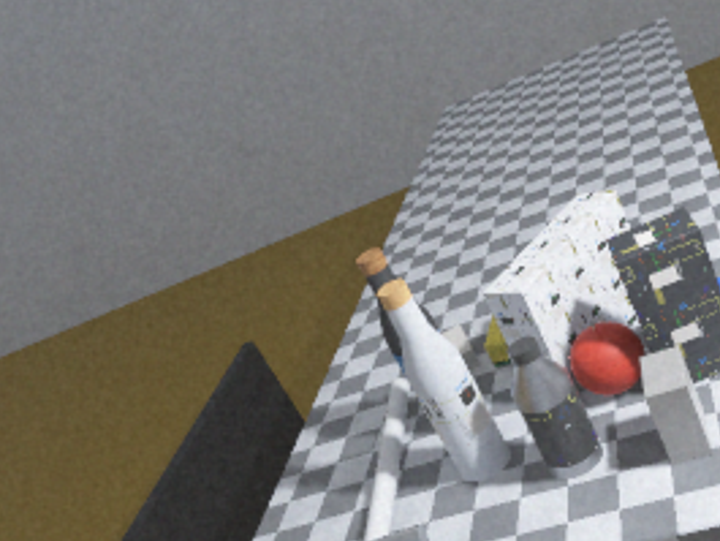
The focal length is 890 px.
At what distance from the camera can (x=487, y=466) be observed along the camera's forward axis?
0.91m

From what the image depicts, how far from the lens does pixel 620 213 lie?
1.03 metres

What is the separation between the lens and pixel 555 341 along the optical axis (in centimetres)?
94.2

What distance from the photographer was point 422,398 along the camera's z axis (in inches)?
35.07

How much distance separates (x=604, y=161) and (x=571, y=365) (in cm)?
70.9

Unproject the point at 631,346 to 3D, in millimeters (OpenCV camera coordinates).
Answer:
(287, 80, 898)

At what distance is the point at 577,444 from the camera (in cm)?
83.3

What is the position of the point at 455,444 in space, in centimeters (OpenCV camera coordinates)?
(10.2, 18.1, 90.4)

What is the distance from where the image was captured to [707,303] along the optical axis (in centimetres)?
84.1

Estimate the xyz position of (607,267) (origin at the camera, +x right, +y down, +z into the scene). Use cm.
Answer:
(29.1, -0.3, 100.7)

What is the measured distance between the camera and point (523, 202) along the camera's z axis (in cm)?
155.8

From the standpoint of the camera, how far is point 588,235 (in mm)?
985

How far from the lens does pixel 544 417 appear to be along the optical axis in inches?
32.32

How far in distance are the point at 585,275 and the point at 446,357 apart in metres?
0.21

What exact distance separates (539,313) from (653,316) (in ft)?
0.41
